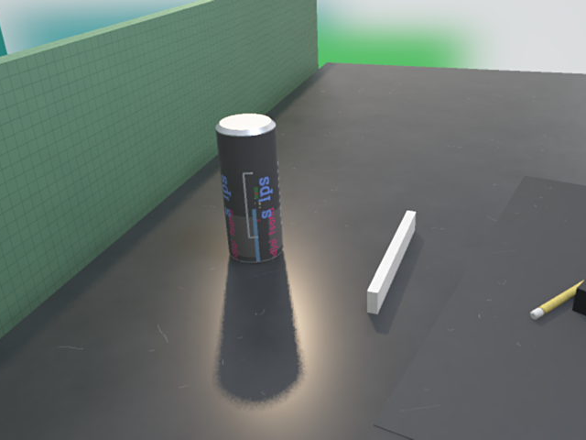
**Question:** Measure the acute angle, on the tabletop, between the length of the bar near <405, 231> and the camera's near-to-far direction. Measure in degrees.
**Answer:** 23°

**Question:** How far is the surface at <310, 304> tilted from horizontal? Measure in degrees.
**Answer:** 0°

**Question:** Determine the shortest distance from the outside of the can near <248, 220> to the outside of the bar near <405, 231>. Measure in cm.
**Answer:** 11 centimetres

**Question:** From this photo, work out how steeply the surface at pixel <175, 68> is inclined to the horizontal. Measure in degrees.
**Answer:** 90°

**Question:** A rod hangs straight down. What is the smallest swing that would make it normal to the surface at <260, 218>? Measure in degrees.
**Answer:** 90°

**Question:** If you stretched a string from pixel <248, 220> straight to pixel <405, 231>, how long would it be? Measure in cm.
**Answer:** 15 centimetres

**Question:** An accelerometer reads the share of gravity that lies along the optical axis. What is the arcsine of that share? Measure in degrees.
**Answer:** 27°

